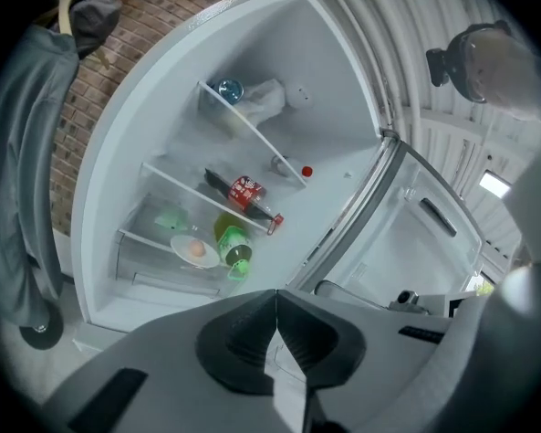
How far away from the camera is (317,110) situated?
1.183 feet

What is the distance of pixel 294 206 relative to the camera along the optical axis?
17.79 inches

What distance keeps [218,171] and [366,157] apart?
46.2 cm

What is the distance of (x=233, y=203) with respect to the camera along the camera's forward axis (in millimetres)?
427

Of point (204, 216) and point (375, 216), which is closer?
point (375, 216)

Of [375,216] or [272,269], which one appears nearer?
[375,216]

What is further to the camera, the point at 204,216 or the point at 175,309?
the point at 204,216

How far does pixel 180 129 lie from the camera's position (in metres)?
0.381

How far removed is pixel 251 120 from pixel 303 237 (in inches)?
15.17

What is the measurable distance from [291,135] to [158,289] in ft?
2.547

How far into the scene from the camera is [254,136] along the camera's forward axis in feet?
1.822

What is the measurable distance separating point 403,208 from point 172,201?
76.1 centimetres

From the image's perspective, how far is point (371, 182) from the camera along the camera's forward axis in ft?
0.985

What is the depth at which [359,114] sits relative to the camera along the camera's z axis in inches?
10.97

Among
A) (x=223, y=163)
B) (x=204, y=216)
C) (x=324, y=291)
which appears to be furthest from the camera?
(x=204, y=216)

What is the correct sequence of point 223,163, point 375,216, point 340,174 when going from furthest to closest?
1. point 223,163
2. point 340,174
3. point 375,216

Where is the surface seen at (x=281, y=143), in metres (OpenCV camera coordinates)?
(0.049, -0.345, 0.611)

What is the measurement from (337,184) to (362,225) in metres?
0.148

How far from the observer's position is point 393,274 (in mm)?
246

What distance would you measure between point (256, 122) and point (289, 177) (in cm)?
22.8

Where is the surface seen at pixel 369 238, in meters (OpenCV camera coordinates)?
(0.230, 0.050, 0.272)

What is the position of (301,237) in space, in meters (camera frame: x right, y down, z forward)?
(0.089, 0.062, 0.386)

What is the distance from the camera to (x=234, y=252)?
406 mm
